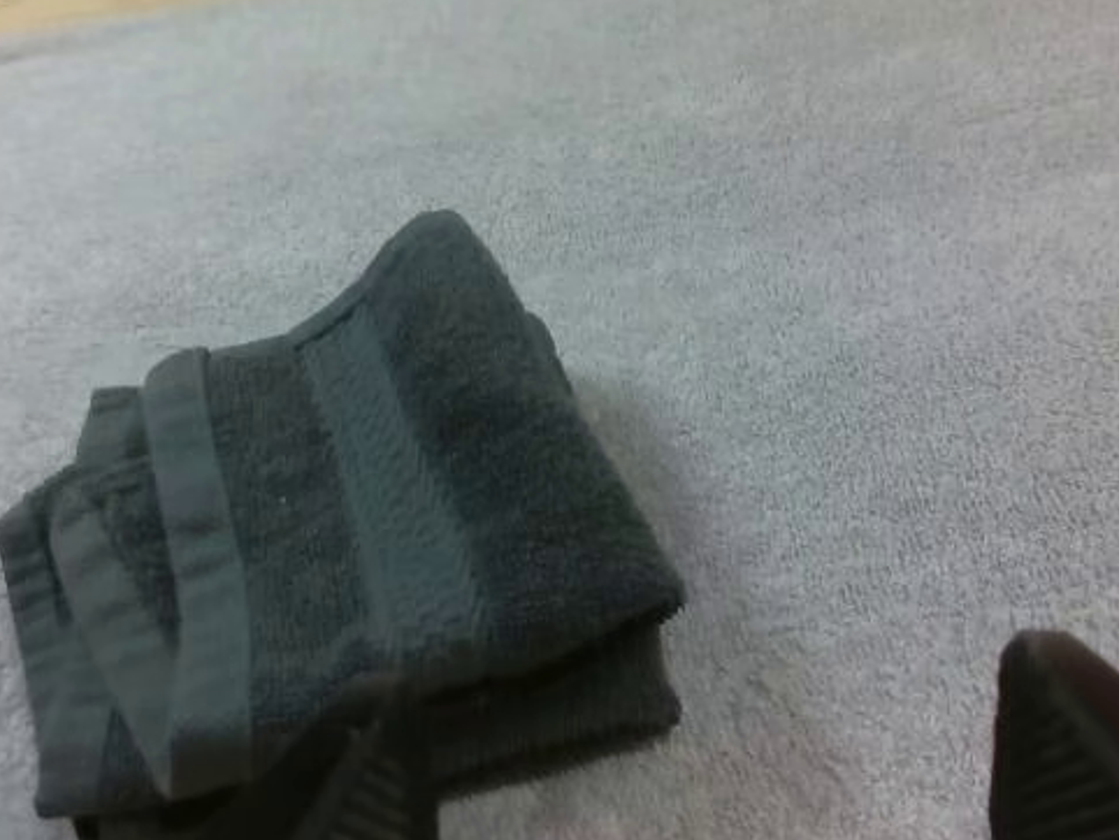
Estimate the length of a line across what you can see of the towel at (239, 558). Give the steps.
True size ≈ 16.0 cm
Edge pixels: (14, 622), (604, 456)
Size in pixels = √((604 - 14)² + (622 - 456)²) = 613 px
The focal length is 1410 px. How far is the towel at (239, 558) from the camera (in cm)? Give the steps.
Distance from the camera = focal length × true size / size in pixels = 1410 × 16.0 / 613 = 36.8 cm
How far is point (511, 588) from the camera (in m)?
0.32
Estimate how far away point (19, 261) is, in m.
0.50
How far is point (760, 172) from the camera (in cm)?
49.8
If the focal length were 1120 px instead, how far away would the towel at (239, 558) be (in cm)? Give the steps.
Distance from the camera = focal length × true size / size in pixels = 1120 × 16.0 / 613 = 29.2 cm
